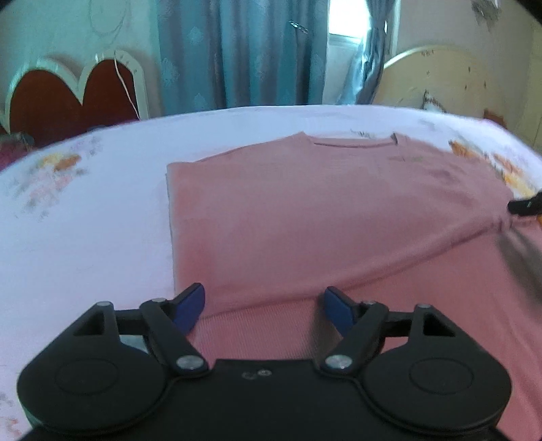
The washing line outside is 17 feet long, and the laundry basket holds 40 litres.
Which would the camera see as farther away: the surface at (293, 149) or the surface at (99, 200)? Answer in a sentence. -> The surface at (293, 149) is further.
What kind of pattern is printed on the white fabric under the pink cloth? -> A floral pattern
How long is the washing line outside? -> The washing line outside is 17 feet long.
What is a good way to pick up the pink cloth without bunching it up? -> Pinch an edge and lift slowly
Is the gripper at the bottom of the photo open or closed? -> The gripper is open, with its two jaws apart.
